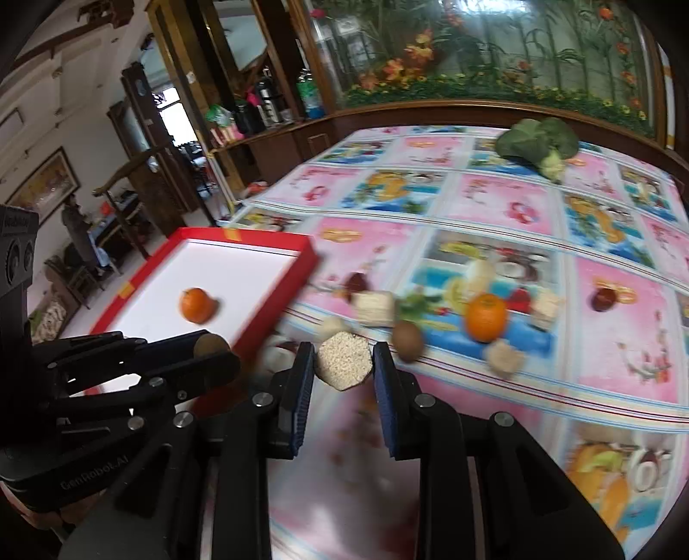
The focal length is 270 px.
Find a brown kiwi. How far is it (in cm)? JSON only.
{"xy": [407, 339], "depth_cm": 15.3}
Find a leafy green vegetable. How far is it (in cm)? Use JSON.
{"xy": [537, 143], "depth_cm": 25.4}
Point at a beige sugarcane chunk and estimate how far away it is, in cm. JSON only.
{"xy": [342, 359], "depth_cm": 11.3}
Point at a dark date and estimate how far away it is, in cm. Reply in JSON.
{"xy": [356, 282], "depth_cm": 20.8}
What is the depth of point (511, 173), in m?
0.299
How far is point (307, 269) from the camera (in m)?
0.245
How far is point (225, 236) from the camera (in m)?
0.312
